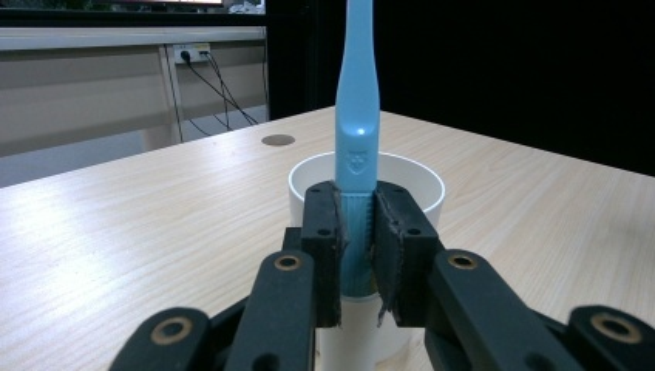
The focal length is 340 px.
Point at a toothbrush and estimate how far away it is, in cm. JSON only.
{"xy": [357, 95], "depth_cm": 9.3}
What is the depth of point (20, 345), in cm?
18.5
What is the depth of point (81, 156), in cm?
131.0
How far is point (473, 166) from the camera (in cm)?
41.6
